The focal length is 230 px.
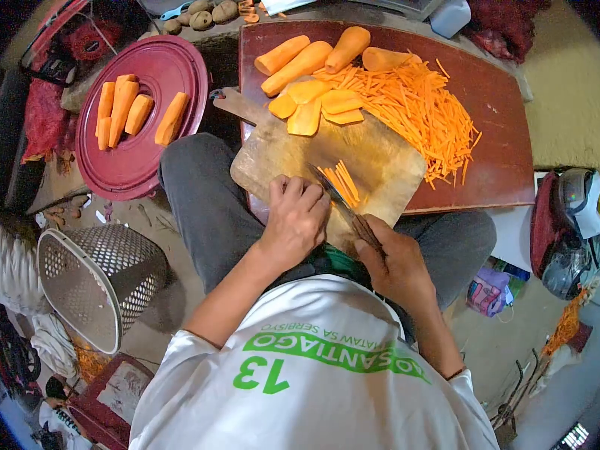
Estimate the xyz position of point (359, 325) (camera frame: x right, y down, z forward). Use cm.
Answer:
(7.9, 13.4, 27.9)

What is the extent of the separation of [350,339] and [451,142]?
411 millimetres

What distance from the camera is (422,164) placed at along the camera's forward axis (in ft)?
1.234

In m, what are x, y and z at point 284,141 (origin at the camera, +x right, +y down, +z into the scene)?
(-0.026, -0.140, 0.364)

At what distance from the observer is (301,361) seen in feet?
0.674

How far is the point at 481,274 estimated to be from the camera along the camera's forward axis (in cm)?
94.2

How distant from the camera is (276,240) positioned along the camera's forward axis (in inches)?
12.47

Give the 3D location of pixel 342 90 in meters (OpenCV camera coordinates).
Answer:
(0.072, -0.233, 0.345)

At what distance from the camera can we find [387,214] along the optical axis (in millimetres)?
386

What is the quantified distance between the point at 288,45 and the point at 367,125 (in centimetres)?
21.8

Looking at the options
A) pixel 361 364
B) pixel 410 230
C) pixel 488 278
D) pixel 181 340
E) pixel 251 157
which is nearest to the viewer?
pixel 361 364

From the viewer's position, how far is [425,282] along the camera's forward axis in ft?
0.896

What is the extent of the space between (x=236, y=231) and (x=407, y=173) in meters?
0.314

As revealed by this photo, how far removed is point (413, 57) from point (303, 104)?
0.924ft

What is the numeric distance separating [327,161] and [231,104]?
197 millimetres

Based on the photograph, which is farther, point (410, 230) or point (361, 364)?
point (410, 230)

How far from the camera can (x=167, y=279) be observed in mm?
782

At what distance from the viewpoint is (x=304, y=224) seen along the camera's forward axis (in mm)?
296

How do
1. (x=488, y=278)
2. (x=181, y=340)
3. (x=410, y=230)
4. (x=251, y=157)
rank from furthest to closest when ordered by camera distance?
(x=488, y=278), (x=410, y=230), (x=251, y=157), (x=181, y=340)

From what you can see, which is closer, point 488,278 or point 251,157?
point 251,157

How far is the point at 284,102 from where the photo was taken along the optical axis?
34.2 cm

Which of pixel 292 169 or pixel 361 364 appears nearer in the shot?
pixel 361 364

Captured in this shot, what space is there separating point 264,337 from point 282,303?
0.091 meters
